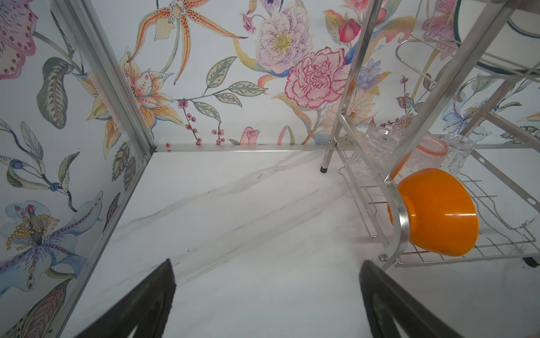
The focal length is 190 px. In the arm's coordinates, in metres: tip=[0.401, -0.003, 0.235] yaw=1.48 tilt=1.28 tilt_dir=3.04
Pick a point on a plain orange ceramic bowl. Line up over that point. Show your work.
Plain orange ceramic bowl: pixel (441, 210)
Going straight down, the gripper lands: below the picture
Offset right in the picture ~ 0.229 m
Offset up in the picture ~ 0.102 m
Picture right, in the arm's axes = (cos(yaw), sin(yaw)) = (cos(1.48), sin(1.48)) = (0.091, 0.996)
Picture up, in the arm's axes = (-sin(yaw), cos(yaw)) = (-0.996, 0.091)
Move = offset right * picture right + offset up * picture up = 0.229 * (0.091, 0.996) + 0.102 * (-0.996, 0.091) = (-0.081, 0.237) m
Goal = tip + move = (0.401, -0.003) + (-0.081, 0.237) = (0.320, 0.234) m
Distance to move = sqrt((-0.081)**2 + 0.237**2) = 0.250 m
Lined up before the move (within 0.02 m)? 0.250 >= 0.02, so no
